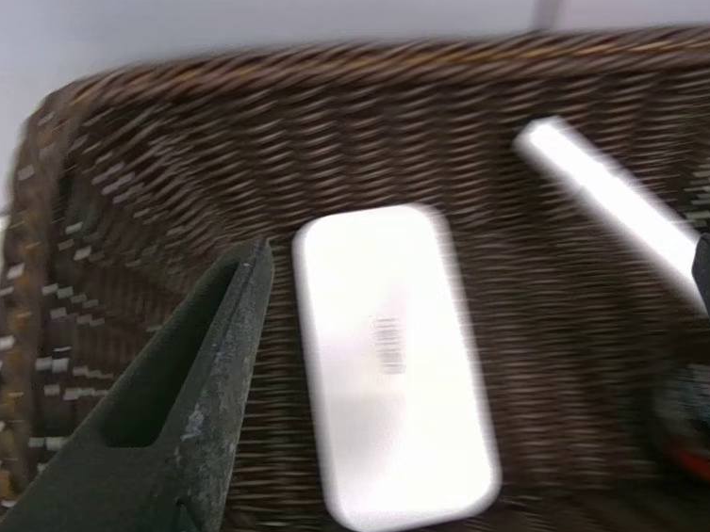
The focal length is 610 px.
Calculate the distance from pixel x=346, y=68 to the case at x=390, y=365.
12.0 cm

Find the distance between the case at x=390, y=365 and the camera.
25.7 cm

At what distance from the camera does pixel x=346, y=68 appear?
21.5 cm

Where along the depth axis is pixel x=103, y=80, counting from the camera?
22.3 cm

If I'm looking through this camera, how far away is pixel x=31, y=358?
19.5 cm

